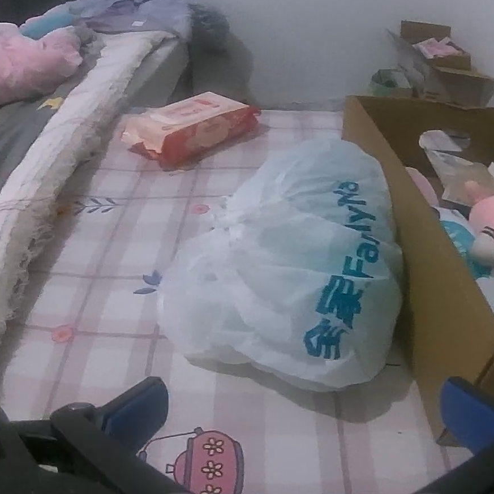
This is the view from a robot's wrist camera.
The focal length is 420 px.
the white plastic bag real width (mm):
148
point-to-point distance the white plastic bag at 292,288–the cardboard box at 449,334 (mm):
106
